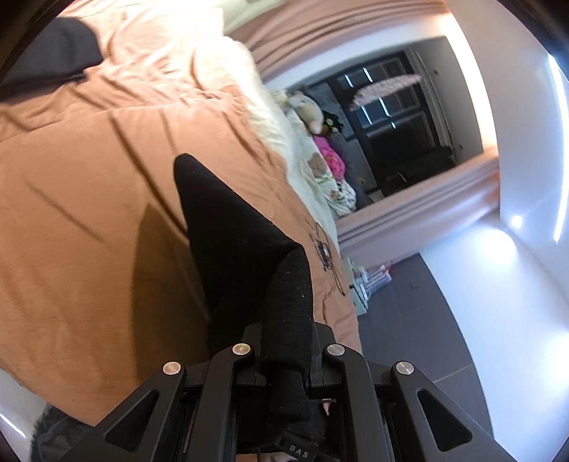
the surface at (x=169, y=241) camera depth (cm)	28.0
d(the surface at (x=357, y=266), the surface at (x=357, y=414)) (cm)	202.4
camera distance the surface at (x=146, y=117) minus the surface at (x=316, y=375) (cm)	25.3
nearer item, the surface at (x=447, y=182) vs the surface at (x=434, y=106)	surface at (x=447, y=182)
the surface at (x=357, y=414) z-depth (cm)	4.4
depth of the surface at (x=357, y=266) (cm)	194.8
